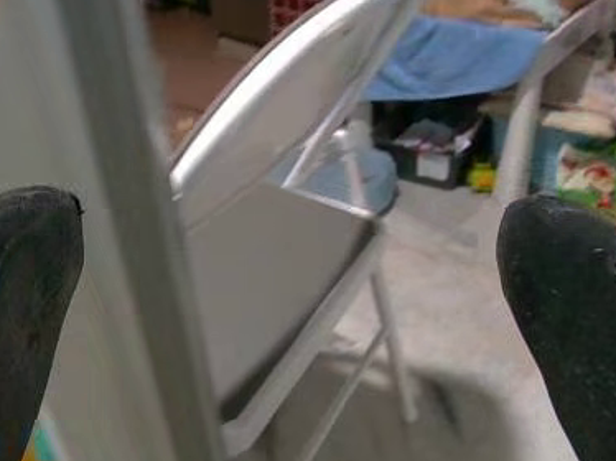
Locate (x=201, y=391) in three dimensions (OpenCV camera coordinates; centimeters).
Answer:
(-8.1, 12.1, 51.3)

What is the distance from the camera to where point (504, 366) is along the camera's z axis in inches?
46.70

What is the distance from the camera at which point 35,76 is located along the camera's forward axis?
1.070ft

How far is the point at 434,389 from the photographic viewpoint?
115.0cm

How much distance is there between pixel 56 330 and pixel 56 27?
0.894 ft

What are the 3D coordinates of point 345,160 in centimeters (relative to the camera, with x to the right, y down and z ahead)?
(4.7, -9.2, 88.5)

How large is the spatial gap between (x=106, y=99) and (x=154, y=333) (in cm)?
17.9

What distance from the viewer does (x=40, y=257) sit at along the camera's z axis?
81mm

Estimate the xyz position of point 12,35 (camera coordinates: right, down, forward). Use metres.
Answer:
(-0.143, -0.094, 0.308)

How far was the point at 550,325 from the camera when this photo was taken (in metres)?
0.092

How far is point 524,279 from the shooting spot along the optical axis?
0.327 feet

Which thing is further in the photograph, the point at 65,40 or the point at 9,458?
the point at 65,40

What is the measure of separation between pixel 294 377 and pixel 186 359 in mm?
260

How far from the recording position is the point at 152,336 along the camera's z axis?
0.463 m

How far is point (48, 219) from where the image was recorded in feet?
0.277

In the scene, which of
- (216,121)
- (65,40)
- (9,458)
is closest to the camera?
(9,458)

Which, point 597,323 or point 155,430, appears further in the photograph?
point 155,430

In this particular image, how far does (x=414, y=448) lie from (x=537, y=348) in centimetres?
101.9

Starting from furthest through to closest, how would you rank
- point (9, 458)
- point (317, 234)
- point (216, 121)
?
point (317, 234), point (216, 121), point (9, 458)

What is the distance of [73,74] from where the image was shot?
33.8 centimetres

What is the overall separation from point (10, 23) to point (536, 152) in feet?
4.527

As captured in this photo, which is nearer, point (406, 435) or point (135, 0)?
point (135, 0)

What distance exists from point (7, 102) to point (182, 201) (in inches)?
5.88
